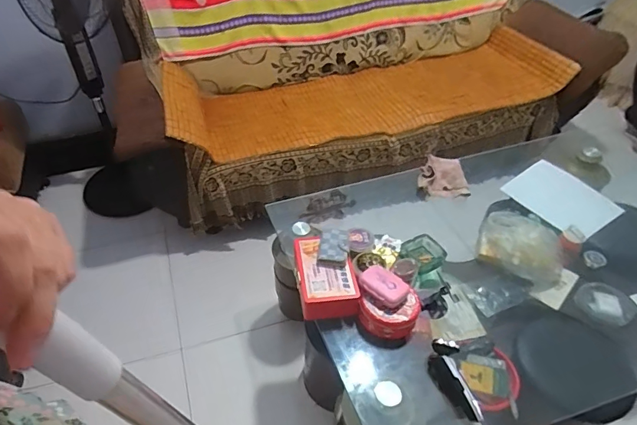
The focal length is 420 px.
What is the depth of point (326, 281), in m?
0.997
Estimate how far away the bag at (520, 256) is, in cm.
127.3
